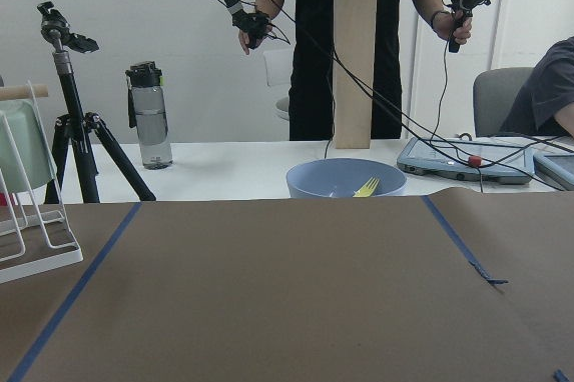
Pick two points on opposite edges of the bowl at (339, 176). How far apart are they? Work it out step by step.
Real size ≈ 19.5 cm
Opposite edges: (285, 178), (405, 178)
Apparent size = 405 - 285 = 120 px
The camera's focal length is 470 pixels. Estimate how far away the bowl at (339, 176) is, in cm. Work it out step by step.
Depth = focal length × real size / apparent size = 470 × 19.5 / 120 = 76.4 cm
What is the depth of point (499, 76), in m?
1.686
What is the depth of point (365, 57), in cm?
113.9
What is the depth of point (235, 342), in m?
0.381
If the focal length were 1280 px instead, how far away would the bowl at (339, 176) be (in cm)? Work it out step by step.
Depth = focal length × real size / apparent size = 1280 × 19.5 / 120 = 208.0 cm
